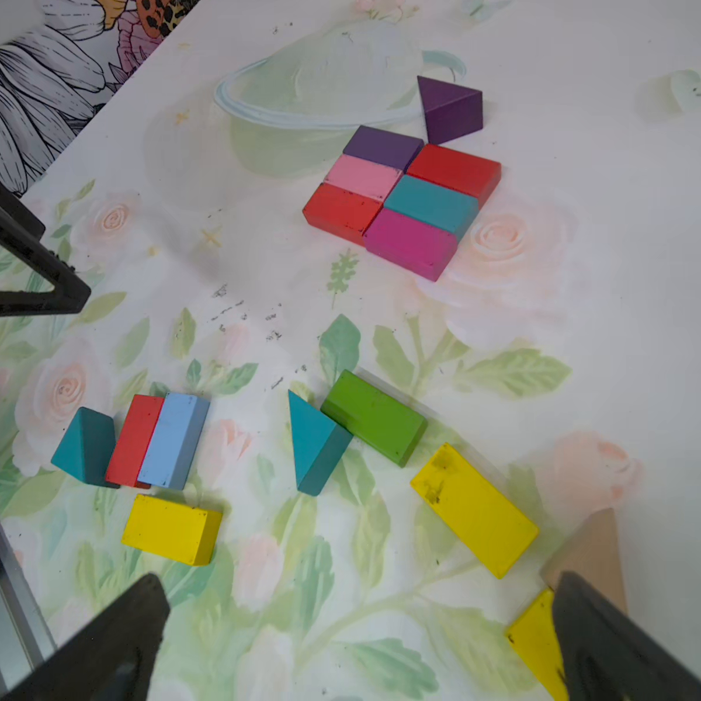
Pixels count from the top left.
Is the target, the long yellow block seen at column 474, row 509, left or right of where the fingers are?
Right.
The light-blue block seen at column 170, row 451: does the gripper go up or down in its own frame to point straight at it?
Down.
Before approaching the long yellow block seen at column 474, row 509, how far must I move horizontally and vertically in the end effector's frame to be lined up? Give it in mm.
Right: 58 mm; down: 61 mm.
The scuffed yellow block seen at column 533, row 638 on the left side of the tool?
No.
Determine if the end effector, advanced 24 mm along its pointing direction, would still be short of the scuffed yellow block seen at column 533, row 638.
Yes.
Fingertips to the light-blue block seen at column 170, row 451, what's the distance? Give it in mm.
211 mm.
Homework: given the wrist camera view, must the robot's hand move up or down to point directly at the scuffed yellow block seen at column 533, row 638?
Down.
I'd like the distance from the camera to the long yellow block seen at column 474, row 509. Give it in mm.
197 mm.
